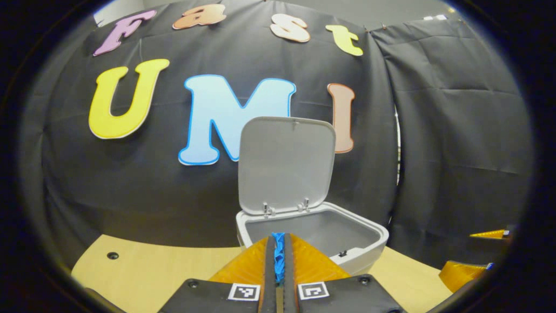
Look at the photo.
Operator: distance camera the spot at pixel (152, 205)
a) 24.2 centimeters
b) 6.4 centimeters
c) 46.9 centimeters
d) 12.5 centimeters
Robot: c)
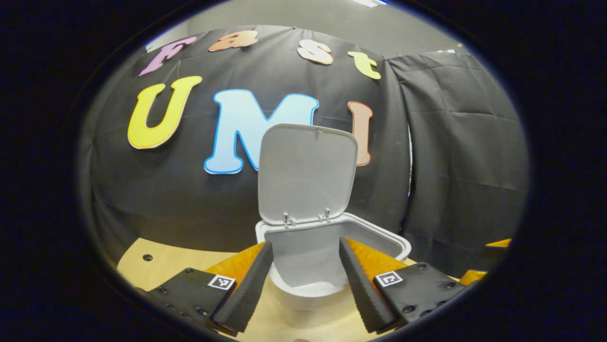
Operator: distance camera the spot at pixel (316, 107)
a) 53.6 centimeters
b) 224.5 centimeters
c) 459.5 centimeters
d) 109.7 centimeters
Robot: a)
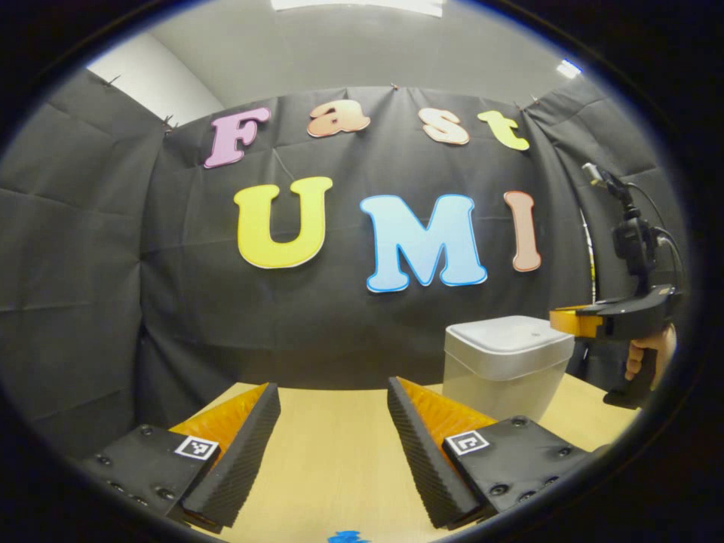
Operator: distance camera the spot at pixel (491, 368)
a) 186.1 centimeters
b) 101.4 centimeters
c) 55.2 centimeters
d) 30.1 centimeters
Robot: d)
